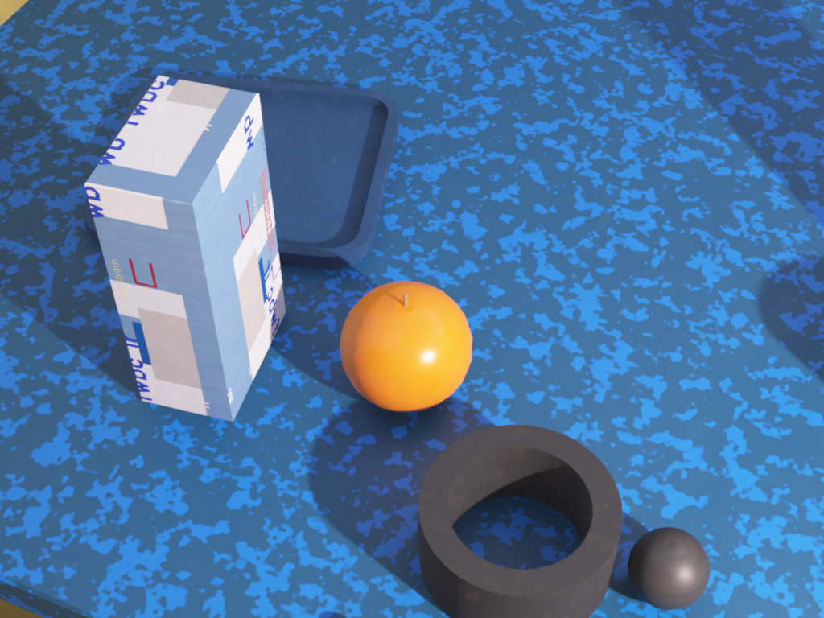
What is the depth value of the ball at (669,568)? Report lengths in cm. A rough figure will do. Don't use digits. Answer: Sixty-six centimetres.
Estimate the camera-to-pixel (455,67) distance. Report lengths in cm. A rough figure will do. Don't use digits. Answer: One hundred centimetres.
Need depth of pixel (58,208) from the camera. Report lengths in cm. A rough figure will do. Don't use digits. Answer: Ninety centimetres.
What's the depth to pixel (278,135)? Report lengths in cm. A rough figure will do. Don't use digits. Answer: Ninety-four centimetres.
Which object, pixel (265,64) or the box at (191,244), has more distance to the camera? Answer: Pixel (265,64).
